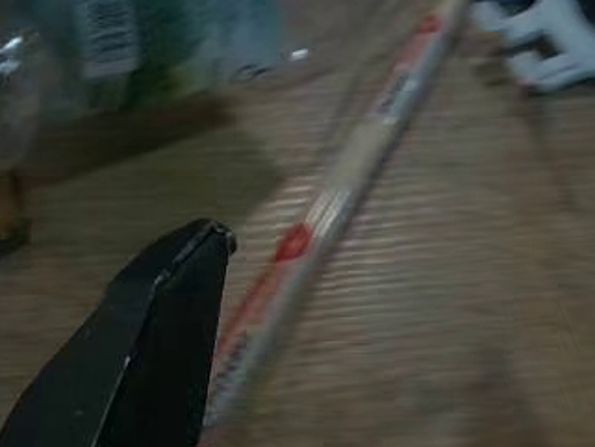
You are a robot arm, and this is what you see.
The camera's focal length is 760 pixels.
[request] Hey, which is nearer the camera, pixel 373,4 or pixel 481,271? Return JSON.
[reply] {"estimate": "pixel 481,271"}
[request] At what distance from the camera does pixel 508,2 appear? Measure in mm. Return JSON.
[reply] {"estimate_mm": 234}
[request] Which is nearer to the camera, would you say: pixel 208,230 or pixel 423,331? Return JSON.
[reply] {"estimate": "pixel 208,230"}
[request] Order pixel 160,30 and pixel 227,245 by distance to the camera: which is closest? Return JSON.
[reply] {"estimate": "pixel 227,245"}
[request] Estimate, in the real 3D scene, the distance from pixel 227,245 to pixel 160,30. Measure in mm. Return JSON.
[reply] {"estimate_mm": 75}
